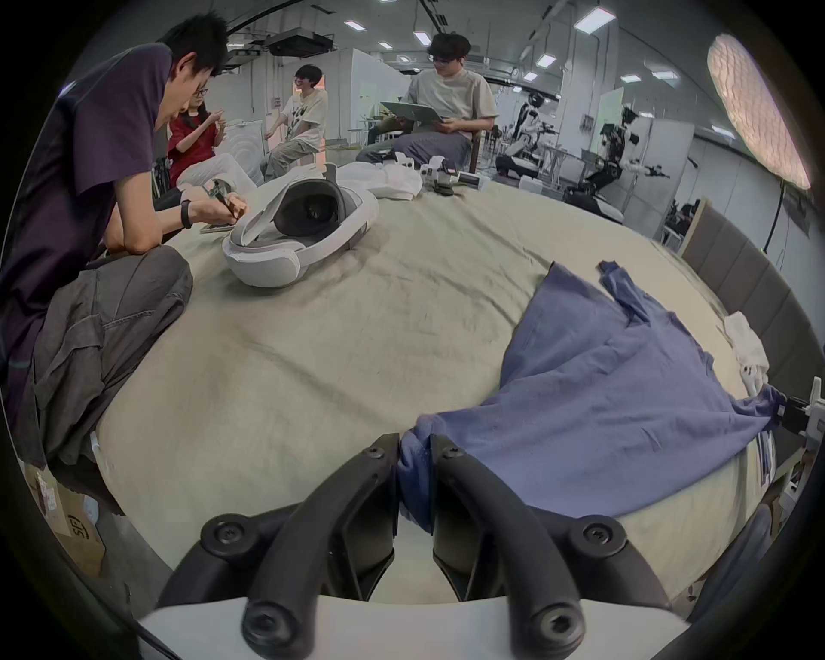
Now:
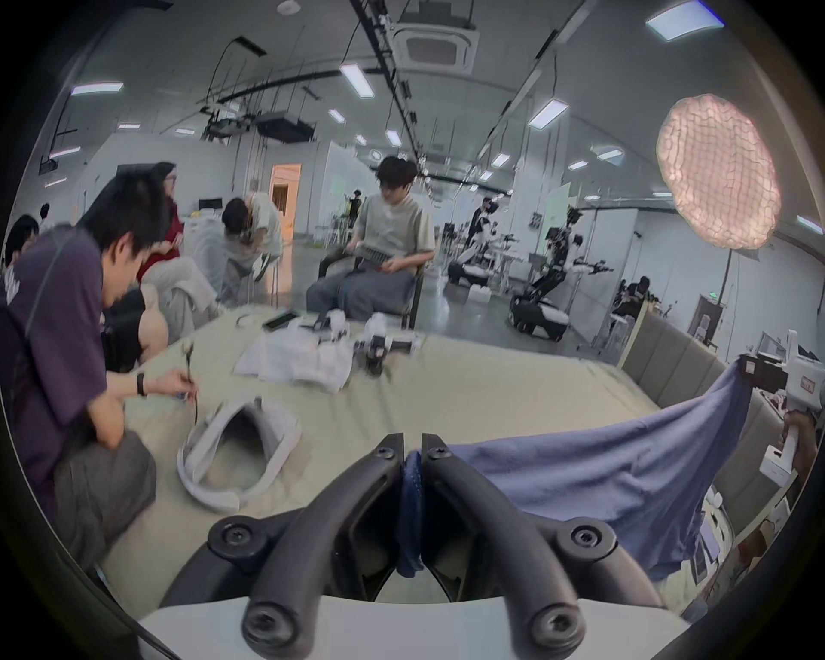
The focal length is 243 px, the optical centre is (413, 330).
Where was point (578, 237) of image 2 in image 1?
[634, 137]
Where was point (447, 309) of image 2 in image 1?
hidden
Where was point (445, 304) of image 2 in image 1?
hidden
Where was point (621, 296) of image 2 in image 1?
[675, 214]
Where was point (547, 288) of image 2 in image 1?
[602, 182]
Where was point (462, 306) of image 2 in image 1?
hidden
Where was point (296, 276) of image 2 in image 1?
hidden
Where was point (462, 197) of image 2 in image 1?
[505, 98]
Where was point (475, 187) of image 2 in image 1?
[518, 88]
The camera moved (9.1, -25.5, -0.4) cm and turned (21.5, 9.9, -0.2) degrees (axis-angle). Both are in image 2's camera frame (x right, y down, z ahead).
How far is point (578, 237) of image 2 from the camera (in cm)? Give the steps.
Match in image 1: (634, 137)
Lens distortion: too large to triangulate
Depth by eye ≈ 201.7 cm
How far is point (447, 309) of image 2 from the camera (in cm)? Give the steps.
Match in image 1: hidden, so can't triangulate
Depth by eye ≈ 290.0 cm
